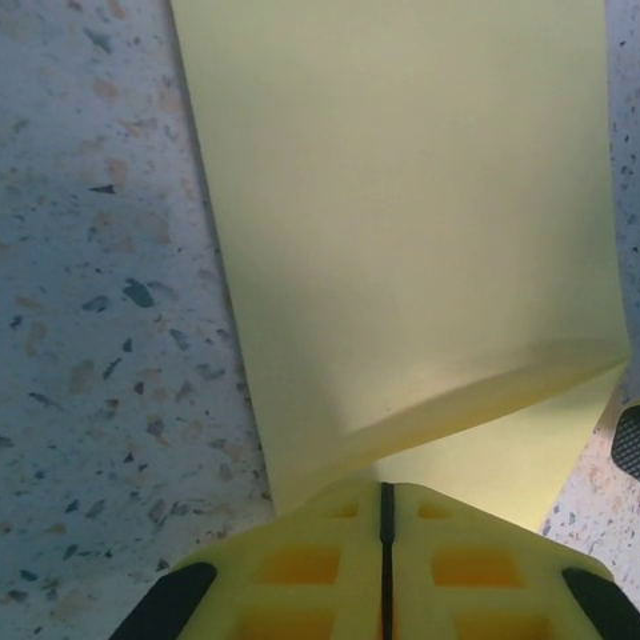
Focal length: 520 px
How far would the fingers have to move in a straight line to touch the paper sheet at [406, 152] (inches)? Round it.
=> About 3 inches
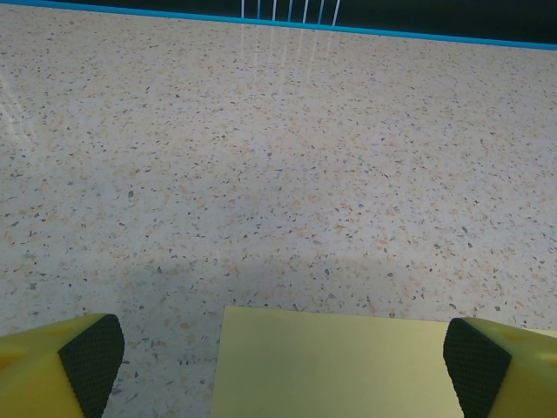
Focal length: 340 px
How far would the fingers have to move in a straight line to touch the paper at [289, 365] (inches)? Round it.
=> About 3 inches
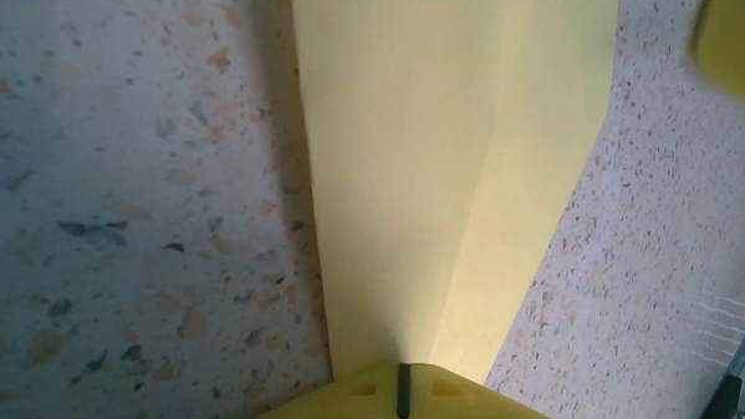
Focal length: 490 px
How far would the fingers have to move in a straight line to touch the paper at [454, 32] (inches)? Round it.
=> About 3 inches
